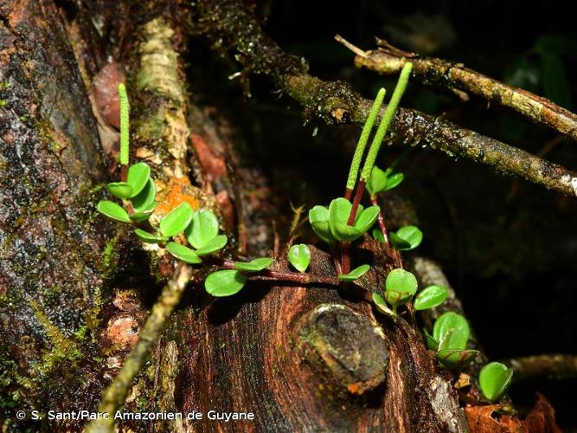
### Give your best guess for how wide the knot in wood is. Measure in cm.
2.5 cm

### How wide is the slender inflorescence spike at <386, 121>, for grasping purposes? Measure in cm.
0.2 cm

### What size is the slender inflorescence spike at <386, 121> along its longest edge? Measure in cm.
3.3 cm

